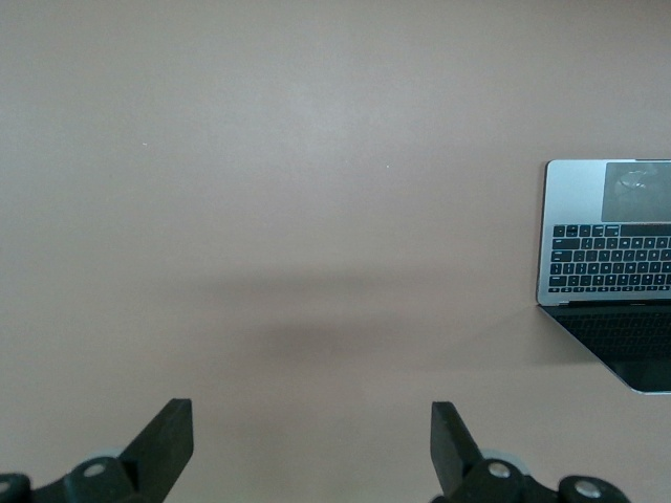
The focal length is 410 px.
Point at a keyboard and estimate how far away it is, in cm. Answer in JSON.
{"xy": [619, 257], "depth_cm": 58.8}
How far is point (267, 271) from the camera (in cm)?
57.7
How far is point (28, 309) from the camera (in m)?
0.57
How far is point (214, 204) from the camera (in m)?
0.56
